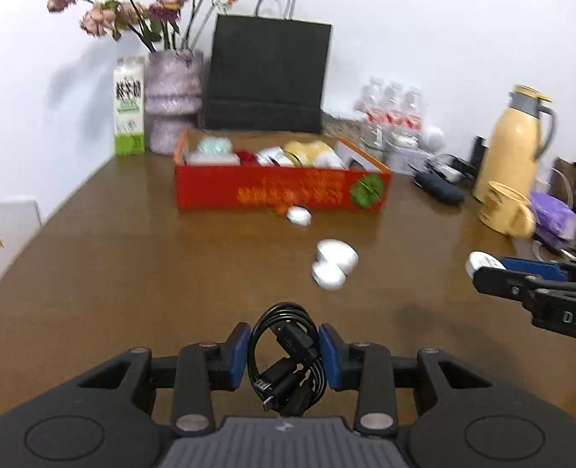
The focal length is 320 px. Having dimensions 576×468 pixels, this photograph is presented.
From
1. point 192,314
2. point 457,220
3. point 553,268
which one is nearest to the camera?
point 553,268

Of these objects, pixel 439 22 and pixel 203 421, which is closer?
pixel 203 421

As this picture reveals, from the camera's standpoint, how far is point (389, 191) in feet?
1.951

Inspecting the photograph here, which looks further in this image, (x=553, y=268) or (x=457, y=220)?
(x=457, y=220)

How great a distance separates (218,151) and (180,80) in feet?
0.654

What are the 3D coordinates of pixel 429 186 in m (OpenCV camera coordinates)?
(0.302, -0.104, 0.619)

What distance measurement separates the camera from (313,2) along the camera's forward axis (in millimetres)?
613

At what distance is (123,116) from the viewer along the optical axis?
0.600 meters

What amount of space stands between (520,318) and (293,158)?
46.8 centimetres

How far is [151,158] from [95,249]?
0.355 meters

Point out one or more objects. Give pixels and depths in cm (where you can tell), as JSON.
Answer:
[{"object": "worktop", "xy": [119, 275], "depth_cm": 28.9}, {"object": "coiled black cable", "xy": [285, 358]}]

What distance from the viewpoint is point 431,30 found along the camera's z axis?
0.664 m

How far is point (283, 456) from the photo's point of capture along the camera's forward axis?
0.047 m

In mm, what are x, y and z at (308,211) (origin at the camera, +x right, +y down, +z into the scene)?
(30, -33, 462)

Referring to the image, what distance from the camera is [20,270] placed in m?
0.264

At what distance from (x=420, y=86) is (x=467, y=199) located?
0.346 meters

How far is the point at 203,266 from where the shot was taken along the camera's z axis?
1.047 feet

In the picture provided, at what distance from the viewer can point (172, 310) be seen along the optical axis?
0.259 metres
